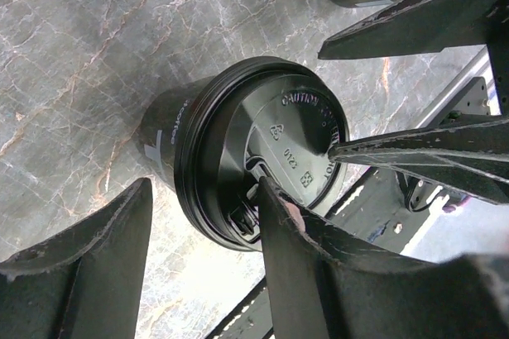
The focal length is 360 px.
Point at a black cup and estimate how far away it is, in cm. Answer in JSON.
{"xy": [247, 124], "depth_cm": 14.2}
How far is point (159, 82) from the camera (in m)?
0.235
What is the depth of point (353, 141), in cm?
15.1
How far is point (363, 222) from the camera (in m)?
0.366
